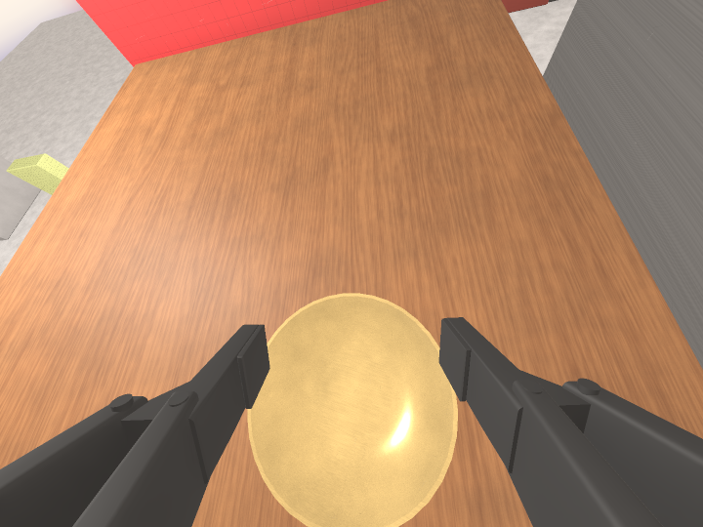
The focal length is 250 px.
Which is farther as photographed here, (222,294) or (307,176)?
(307,176)

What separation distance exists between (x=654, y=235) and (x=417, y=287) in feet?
1.665

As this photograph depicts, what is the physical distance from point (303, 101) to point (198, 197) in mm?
255

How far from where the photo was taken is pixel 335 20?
1.880 feet

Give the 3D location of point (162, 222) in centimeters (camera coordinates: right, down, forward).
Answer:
(-30.1, -6.6, 39.9)

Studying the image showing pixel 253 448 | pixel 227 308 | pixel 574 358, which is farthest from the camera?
pixel 227 308

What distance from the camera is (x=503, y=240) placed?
0.925 feet

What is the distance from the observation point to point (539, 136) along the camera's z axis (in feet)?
1.090

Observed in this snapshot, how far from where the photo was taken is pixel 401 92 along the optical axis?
0.423m

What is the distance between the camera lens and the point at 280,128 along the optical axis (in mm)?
443

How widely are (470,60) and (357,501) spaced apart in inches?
23.76

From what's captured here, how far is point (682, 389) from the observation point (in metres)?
0.202

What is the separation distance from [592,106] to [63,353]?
1.056 m

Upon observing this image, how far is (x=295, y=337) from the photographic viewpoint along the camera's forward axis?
24.9cm

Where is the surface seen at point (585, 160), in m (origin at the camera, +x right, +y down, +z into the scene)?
(0.284, -0.125, 0.304)

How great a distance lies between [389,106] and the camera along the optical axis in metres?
0.413

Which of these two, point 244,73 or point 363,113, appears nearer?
point 363,113

